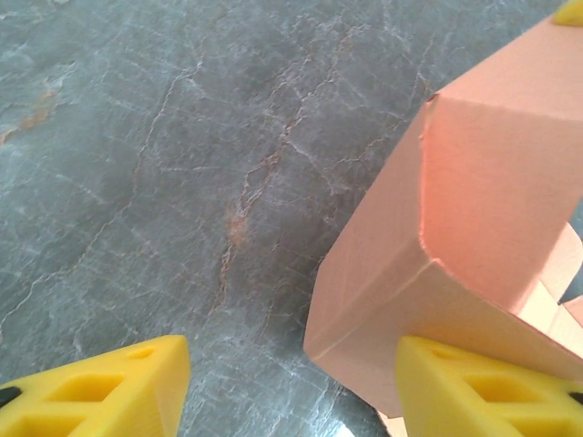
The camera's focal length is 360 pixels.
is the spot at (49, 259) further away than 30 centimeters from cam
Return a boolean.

False

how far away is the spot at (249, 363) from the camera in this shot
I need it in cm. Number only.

15.8

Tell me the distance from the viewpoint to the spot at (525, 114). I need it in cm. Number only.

7.7

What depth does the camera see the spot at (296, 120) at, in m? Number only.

0.211

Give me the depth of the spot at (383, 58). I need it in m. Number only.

0.262

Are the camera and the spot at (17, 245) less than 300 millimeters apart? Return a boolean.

True

